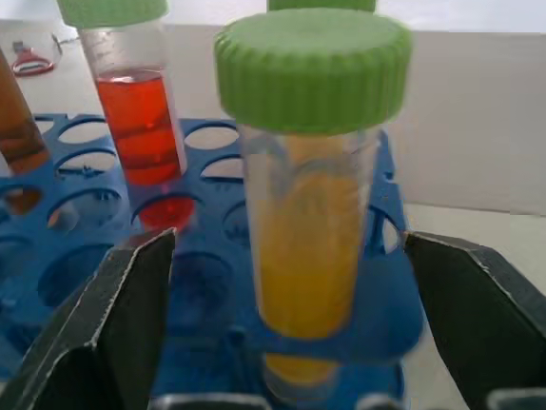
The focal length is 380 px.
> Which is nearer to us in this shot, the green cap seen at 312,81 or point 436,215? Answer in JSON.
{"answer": "green cap seen at 312,81"}
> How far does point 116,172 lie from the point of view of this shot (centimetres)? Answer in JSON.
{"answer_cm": 16.9}
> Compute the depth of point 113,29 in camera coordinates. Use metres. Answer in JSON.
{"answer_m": 0.124}
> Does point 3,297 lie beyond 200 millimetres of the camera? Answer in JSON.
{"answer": false}
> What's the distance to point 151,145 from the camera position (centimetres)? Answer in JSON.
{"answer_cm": 15.1}
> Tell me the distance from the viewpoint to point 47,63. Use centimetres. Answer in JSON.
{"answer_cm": 42.5}
